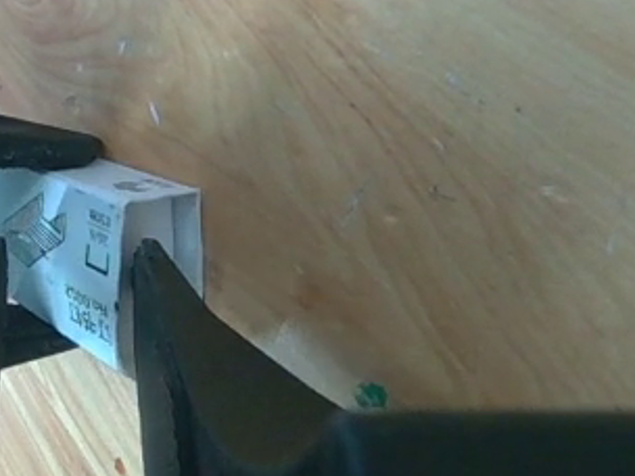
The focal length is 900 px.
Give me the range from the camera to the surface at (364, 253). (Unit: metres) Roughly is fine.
0.13 m.
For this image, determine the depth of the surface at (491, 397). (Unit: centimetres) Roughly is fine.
12 cm.
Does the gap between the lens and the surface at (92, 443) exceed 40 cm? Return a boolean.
False
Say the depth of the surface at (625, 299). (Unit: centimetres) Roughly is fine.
10 cm.
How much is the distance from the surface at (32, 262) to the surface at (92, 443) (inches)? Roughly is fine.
2 in.
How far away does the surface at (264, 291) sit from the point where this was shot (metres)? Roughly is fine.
0.14 m.
